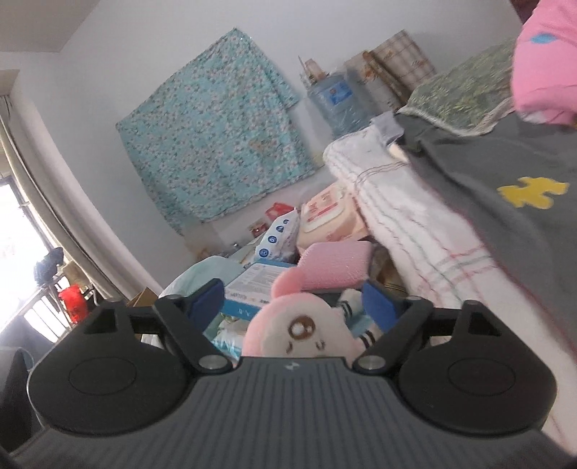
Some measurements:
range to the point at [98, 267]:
141.7 centimetres
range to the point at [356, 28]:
138.9 centimetres
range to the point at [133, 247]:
151.8 centimetres
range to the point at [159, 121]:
170.8 centimetres
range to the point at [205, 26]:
141.9 centimetres
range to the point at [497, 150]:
26.4 centimetres
